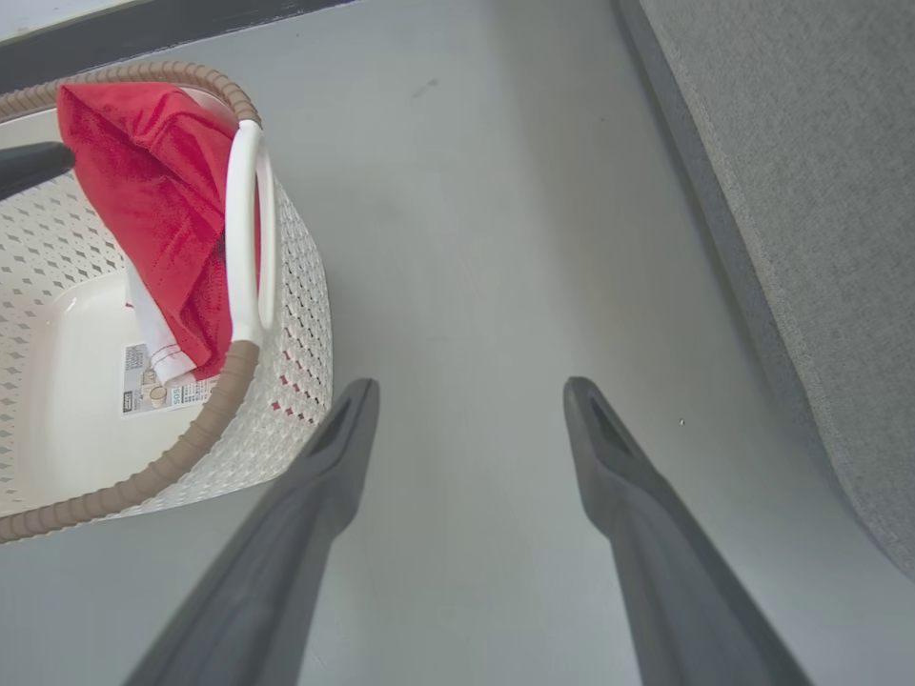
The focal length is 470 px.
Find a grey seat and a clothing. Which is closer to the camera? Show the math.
Grey seat: pixel (906, 239), depth ≈ 13.1 cm
Clothing: pixel (153, 190), depth ≈ 22.1 cm
Depths: 13.1 < 22.1
Answer: grey seat
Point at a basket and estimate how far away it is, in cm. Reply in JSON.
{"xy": [295, 313], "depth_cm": 25.6}
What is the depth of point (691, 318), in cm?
33.0
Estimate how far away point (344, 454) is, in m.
0.088
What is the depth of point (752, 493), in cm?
29.5
